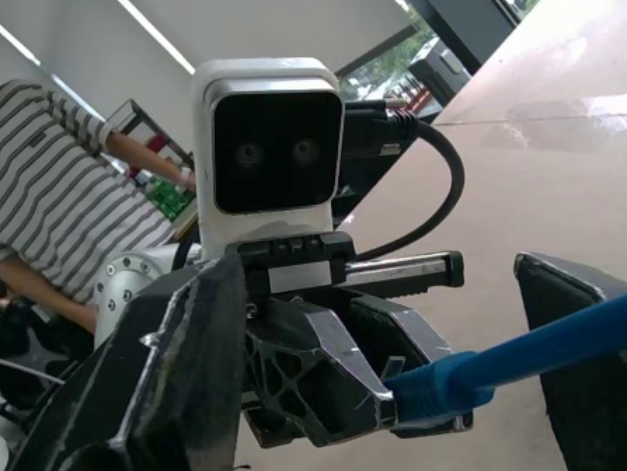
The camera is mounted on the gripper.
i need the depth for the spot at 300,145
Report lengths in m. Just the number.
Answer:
0.178
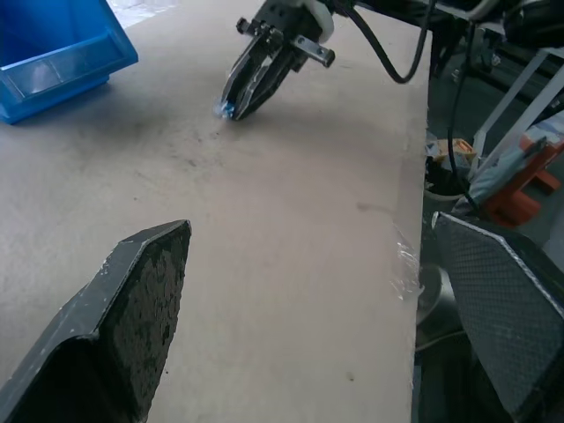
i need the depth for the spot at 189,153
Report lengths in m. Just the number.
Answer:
0.267
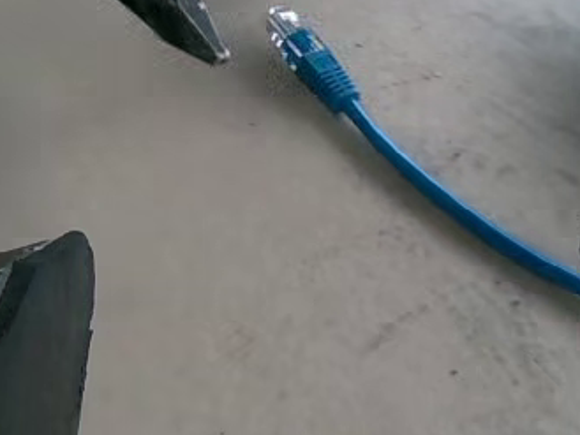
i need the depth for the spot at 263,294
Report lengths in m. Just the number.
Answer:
0.187
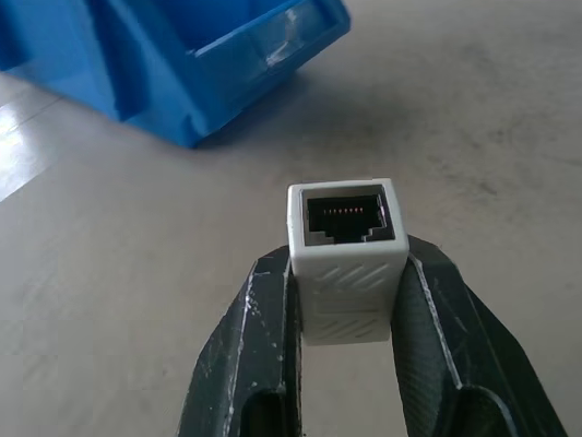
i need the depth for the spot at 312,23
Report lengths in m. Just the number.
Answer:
0.209
